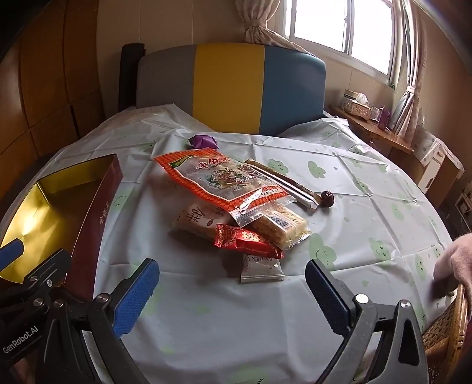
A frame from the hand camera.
(1) Hey, how wide's the small red wrapper near column 247, row 241? (Unit: cm) Round it. Write numbers in words.
Solution: three centimetres
(2) Not the pixel distance, the real one: how far is the purple wrapped sweet near column 203, row 141 from the pale cloth near column 368, row 213? (Unit: cm) Round it. Write numbers in words.
Solution: thirty-nine centimetres
(3) Which is at less depth: the dark red date near column 327, row 197 or the small red wrapper near column 247, row 241?
Solution: the small red wrapper
(4) What is the distance between the camera and the silver packet near column 261, row 268? (Unit: cm) Round it. Write numbers in words.
Solution: twenty centimetres
(5) Please identify which of the pale yellow noodle-like pack near column 277, row 224 and the purple wrapped sweet near column 203, row 141 is nearest the camera.
Solution: the pale yellow noodle-like pack
